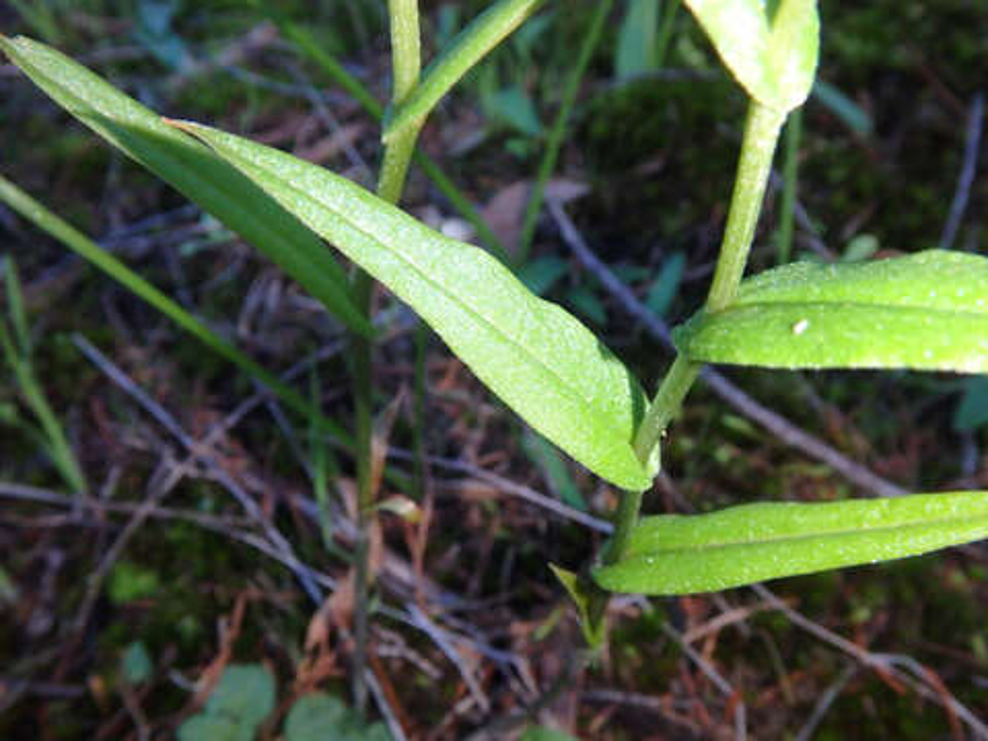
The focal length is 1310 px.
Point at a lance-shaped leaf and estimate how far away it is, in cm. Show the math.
Position in the image: (470, 309)
Edge pixels: (178, 124), (647, 474)
Size in the image = sqrt((647 - 178)^2 + (474 - 124)^2) = 585 px
True size: about 7.0 cm
Depth = focal length * true size / size in the image = 1310 * 7.0 / 585 = 15.7 cm
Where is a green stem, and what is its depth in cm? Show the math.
Position in the image: (719, 299)
Edge pixels: (595, 612), (777, 114)
Size in the image = sqrt((777 - 595)^2 + (612 - 114)^2) = 530 px
True size: about 6.0 cm
Depth = focal length * true size / size in the image = 1310 * 6.0 / 530 = 14.8 cm
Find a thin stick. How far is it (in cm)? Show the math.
Position in the image: (198, 455)
Edge pixels: (77, 334), (322, 602)
Size in the image = sqrt((322 - 77)^2 + (602 - 334)^2) = 363 px
True size: about 8.4 cm
Depth = focal length * true size / size in the image = 1310 * 8.4 / 363 = 30.3 cm
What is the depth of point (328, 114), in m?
0.359
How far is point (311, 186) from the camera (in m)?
0.150
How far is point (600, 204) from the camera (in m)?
0.325
